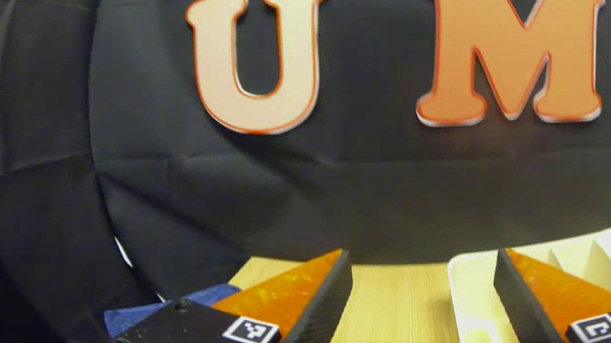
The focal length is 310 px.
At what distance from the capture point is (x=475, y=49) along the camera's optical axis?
0.39 metres

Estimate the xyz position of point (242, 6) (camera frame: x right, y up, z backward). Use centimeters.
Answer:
(-14.9, 33.7, -50.3)

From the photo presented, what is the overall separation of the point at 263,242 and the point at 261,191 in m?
0.19

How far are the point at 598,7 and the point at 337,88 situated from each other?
516 mm

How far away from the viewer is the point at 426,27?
0.41 metres

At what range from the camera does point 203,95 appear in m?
0.61

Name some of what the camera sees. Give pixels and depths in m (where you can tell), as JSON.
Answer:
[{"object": "wooden table", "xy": [399, 338], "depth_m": 0.455}, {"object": "white slotted bookshelf", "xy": [476, 319]}]

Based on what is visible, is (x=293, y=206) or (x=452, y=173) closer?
(x=452, y=173)

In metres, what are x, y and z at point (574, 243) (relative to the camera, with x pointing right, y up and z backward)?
(0.410, -0.160, -0.345)

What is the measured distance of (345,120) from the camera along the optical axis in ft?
1.76

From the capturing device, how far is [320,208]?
669 mm

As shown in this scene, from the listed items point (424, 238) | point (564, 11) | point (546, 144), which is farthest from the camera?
point (424, 238)

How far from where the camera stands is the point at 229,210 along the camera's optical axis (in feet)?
2.45

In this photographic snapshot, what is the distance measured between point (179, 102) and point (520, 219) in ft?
2.59

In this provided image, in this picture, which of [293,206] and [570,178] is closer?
[570,178]

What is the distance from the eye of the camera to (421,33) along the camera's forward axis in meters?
0.41

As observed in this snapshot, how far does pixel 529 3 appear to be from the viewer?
1.079 ft

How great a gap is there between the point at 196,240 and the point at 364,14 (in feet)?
2.41
